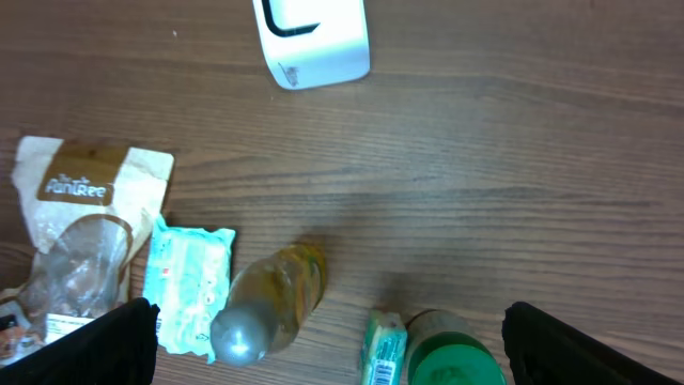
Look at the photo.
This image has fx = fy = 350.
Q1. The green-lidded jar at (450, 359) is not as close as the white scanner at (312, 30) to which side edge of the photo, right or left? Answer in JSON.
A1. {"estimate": "left"}

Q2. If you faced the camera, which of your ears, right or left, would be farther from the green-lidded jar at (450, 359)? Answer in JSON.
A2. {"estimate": "right"}

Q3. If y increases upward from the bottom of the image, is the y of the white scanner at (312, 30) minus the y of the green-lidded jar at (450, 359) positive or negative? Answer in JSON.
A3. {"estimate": "positive"}

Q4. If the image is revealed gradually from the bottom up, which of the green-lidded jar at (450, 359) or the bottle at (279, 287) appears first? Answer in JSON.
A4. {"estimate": "the green-lidded jar"}

